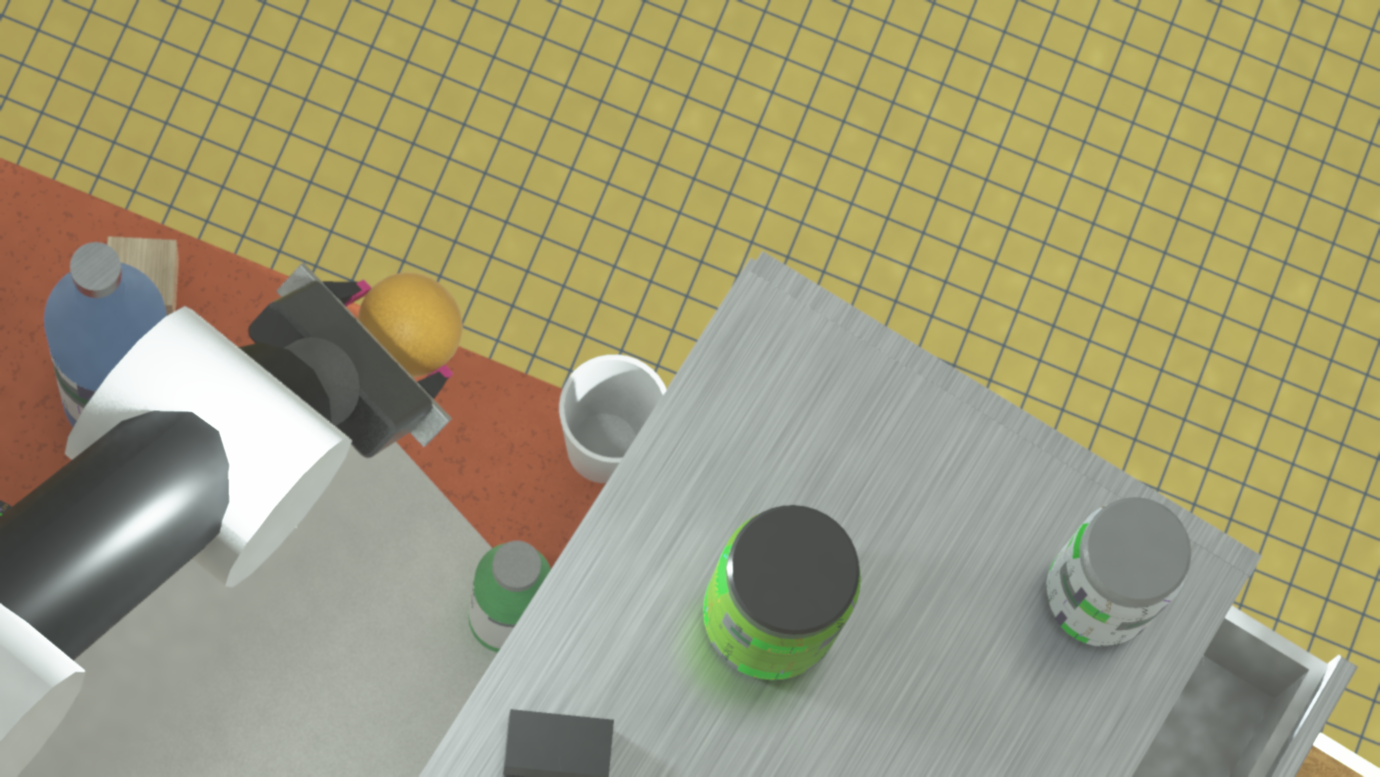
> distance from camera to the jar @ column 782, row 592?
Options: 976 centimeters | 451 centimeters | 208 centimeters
208 centimeters
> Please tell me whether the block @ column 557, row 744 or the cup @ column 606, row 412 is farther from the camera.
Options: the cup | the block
the cup
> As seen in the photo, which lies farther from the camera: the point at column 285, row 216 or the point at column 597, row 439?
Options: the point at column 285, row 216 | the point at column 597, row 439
the point at column 285, row 216
